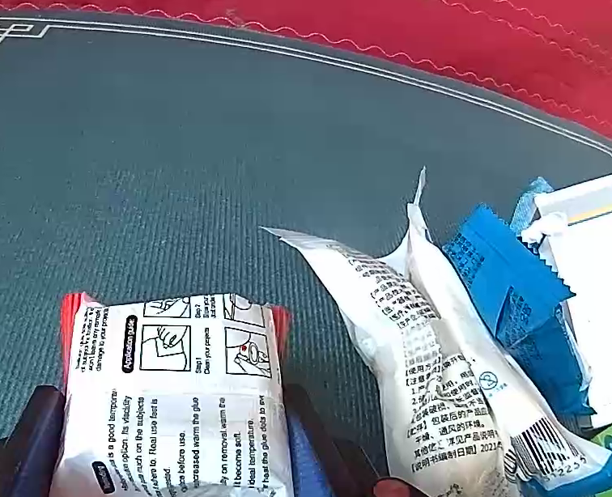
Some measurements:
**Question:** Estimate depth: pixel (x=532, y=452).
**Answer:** 0.116 metres.

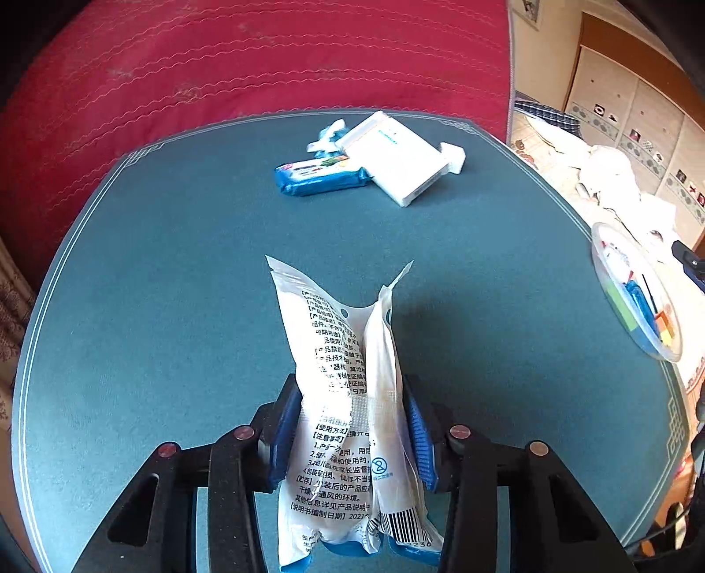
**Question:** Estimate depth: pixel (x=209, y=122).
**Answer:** 0.433 metres.

